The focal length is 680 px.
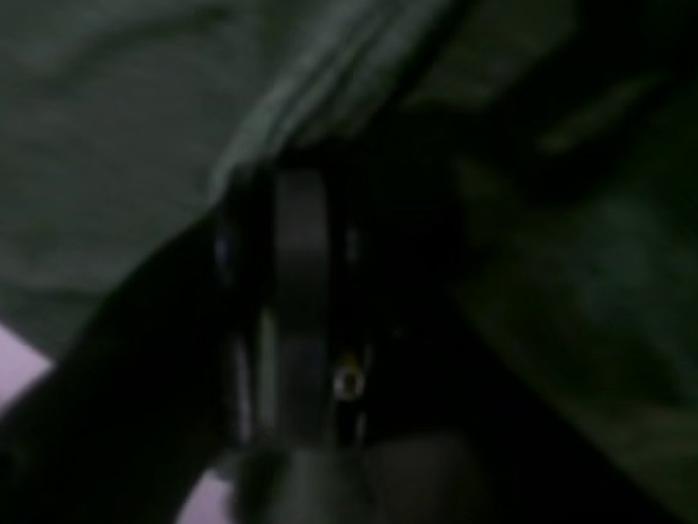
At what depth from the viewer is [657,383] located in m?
0.135

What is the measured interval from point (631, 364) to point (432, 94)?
6.4 cm

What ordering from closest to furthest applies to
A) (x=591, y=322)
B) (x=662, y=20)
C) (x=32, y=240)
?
(x=662, y=20) → (x=591, y=322) → (x=32, y=240)

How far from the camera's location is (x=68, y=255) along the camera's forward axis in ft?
0.662

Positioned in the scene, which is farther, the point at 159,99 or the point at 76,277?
the point at 76,277

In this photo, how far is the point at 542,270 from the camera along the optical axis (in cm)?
13.0

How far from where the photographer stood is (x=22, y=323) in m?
0.250

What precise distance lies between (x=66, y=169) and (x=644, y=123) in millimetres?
139

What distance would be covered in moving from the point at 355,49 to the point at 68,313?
0.521ft

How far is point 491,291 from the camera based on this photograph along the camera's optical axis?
0.137 metres

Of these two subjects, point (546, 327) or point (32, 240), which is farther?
point (32, 240)

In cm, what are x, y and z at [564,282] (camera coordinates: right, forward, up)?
(4.0, 13.0, -0.4)

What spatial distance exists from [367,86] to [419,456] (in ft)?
0.217

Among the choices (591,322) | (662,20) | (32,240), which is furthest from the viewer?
(32,240)

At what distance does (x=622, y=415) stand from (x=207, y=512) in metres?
0.237

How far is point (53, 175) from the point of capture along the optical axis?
0.179 m

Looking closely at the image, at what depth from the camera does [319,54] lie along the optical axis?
0.384 ft

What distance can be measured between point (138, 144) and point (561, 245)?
0.099 m

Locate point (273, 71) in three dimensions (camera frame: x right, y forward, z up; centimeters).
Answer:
(-1.5, 12.8, 3.7)

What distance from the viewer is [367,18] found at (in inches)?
4.35

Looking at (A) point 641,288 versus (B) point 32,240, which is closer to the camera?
(A) point 641,288

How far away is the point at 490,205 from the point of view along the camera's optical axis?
12.7cm

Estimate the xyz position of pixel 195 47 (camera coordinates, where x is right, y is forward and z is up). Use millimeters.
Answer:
(-31, 133, 44)
